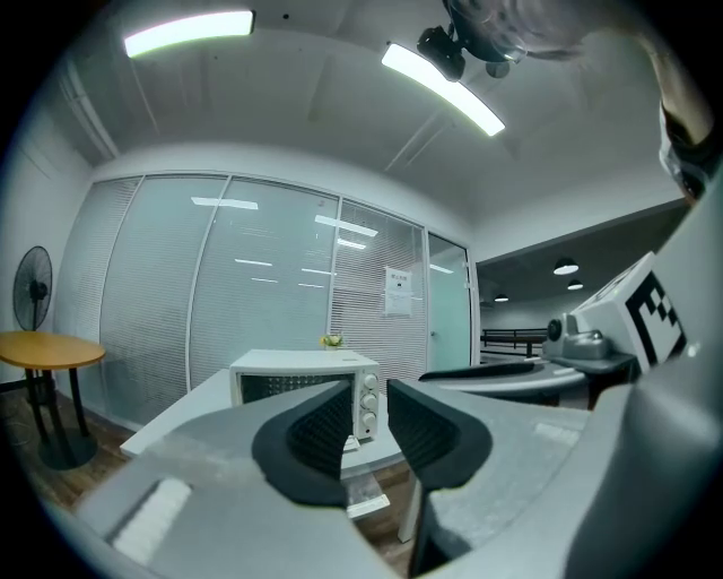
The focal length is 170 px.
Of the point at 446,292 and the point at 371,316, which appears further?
the point at 446,292

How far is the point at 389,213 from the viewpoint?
1.80m

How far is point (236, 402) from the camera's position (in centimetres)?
32.6

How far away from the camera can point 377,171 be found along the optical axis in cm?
187.0

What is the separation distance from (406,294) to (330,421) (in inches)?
67.92

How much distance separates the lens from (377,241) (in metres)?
1.70

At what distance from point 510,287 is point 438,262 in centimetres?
356.1

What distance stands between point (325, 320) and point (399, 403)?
4.396ft

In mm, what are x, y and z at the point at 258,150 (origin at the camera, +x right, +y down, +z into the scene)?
(-1128, -1490, 1308)

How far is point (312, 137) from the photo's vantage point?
1.58m

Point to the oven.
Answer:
(304,379)

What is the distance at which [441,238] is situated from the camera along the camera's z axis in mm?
2159

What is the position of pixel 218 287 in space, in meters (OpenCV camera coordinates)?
(-1.122, -0.038, 1.068)

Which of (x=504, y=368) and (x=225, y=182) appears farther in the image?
(x=225, y=182)

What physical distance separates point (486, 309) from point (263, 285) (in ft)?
18.64

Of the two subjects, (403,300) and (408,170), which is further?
(408,170)

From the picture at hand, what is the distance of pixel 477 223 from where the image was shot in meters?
2.35

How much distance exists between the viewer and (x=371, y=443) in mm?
446
